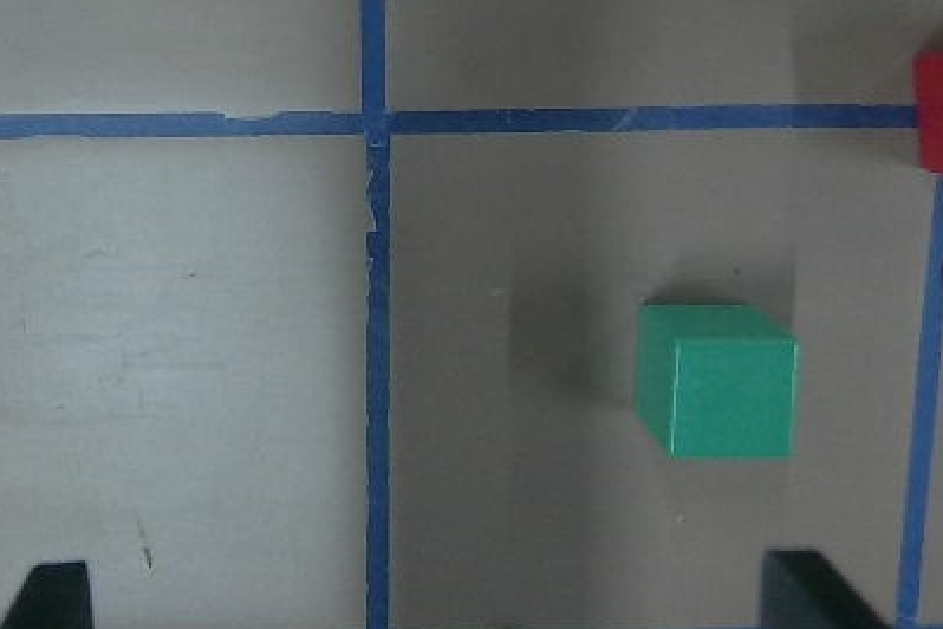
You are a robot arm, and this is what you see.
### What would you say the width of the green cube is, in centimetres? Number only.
6.3

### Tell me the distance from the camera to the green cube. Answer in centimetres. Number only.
42.2

